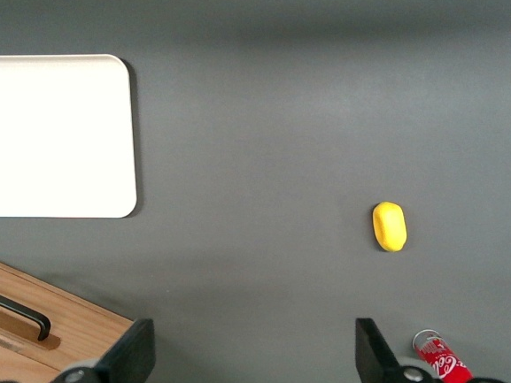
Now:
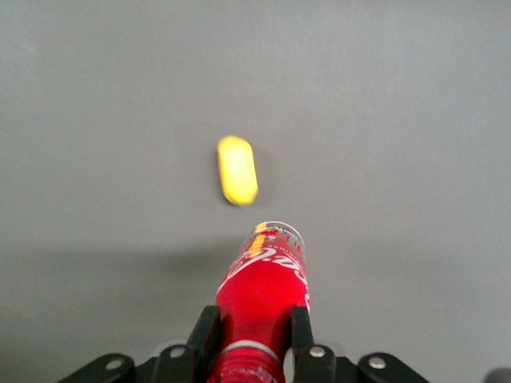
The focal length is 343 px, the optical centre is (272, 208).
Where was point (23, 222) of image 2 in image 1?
[232, 273]
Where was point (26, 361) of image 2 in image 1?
[234, 373]
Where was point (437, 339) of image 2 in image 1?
out of view
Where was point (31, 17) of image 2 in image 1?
[238, 132]
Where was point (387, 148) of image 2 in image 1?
[505, 197]
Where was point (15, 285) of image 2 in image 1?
[227, 318]
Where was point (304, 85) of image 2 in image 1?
[435, 156]
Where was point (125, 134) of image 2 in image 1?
[302, 205]
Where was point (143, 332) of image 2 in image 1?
[316, 350]
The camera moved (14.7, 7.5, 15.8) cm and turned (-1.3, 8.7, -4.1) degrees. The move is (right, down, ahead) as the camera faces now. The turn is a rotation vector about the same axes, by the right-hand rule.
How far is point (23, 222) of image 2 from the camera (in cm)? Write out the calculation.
Match in image 1: (232, 273)
Lens distortion: small
Corrected for the turn = (232, 273) rotated by (1.3, -8.7, 4.1) degrees = (174, 262)
Shift in x = 174 - 23 = 151 px
Pixels from centre = 174 - 272 = -98 px
Depth = (focal length * move right - pixels from centre * move ahead) / shift = (343 * 14.7 - (-98) * 15.8) / 151 = (5042.1 - (-1548.4)) / 151 = 6590.5 / 151 = 43.6 cm
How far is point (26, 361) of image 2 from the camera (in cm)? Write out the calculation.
Match in image 1: (234, 373)
Lens distortion: small
Corrected for the turn = (234, 373) rotated by (1.3, -8.7, 4.1) degrees = (169, 363)
Shift in x = 169 - 26 = 143 px
Pixels from centre = 169 - 272 = -103 px
Depth = (focal length * move right - pixels from centre * move ahead) / shift = (343 * 14.7 - (-103) * 15.8) / 143 = (5042.1 - (-1627.4)) / 143 = 6669.5 / 143 = 46.6 cm
